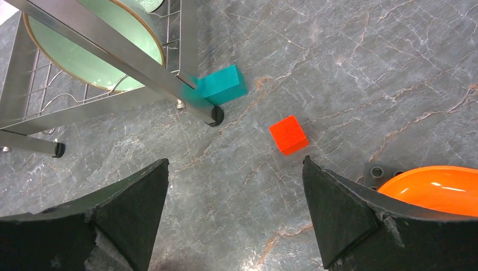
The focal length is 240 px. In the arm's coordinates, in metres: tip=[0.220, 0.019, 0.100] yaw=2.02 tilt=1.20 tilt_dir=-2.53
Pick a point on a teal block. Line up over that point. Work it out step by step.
Teal block: pixel (221, 87)
Going straight down, the gripper lands at: (273, 179)
Gap right in the picture ~ -0.044 m
Gap up in the picture ~ 0.092 m
Picture right, in the arm's axes = (cos(yaw), sin(yaw)) = (cos(2.02), sin(2.02)) = (-0.434, 0.901)
Picture up, in the arm's axes = (-sin(yaw), cos(yaw)) = (-0.901, -0.434)
Move = gap right * picture right + gap up * picture up = -0.044 * (-0.434, 0.901) + 0.092 * (-0.901, -0.434) = (-0.064, -0.080) m
Goal = tip + move = (0.220, 0.019) + (-0.064, -0.080) = (0.156, -0.061) m
Distance to move = sqrt((-0.064)**2 + (-0.080)**2) = 0.102 m
Lined up before the move (within 0.02 m)? 0.102 >= 0.02, so no
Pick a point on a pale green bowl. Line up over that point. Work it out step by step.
Pale green bowl: pixel (123, 14)
Going straight down, the gripper lands at: (273, 179)
Gap right in the picture ~ -0.096 m
Gap up in the picture ~ 0.132 m
Picture right, in the arm's axes = (cos(yaw), sin(yaw)) = (cos(2.02), sin(2.02)) = (-0.434, 0.901)
Picture up, in the arm's axes = (-sin(yaw), cos(yaw)) = (-0.901, -0.434)
Move = gap right * picture right + gap up * picture up = -0.096 * (-0.434, 0.901) + 0.132 * (-0.901, -0.434) = (-0.077, -0.144) m
Goal = tip + move = (0.220, 0.019) + (-0.077, -0.144) = (0.143, -0.125) m
Distance to move = sqrt((-0.077)**2 + (-0.144)**2) = 0.163 m
Lined up before the move (within 0.02 m)? 0.163 >= 0.02, so no
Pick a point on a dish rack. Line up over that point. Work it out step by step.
Dish rack: pixel (44, 104)
Going straight down, the gripper lands at: (273, 179)
Gap right in the picture ~ -0.391 m
Gap up in the picture ~ 0.142 m
Picture right, in the arm's axes = (cos(yaw), sin(yaw)) = (cos(2.02), sin(2.02)) = (-0.434, 0.901)
Picture up, in the arm's axes = (-sin(yaw), cos(yaw)) = (-0.901, -0.434)
Move = gap right * picture right + gap up * picture up = -0.391 * (-0.434, 0.901) + 0.142 * (-0.901, -0.434) = (0.042, -0.414) m
Goal = tip + move = (0.220, 0.019) + (0.042, -0.414) = (0.262, -0.395) m
Distance to move = sqrt(0.042**2 + (-0.414)**2) = 0.416 m
Lined up before the move (within 0.02 m)? 0.416 >= 0.02, so no
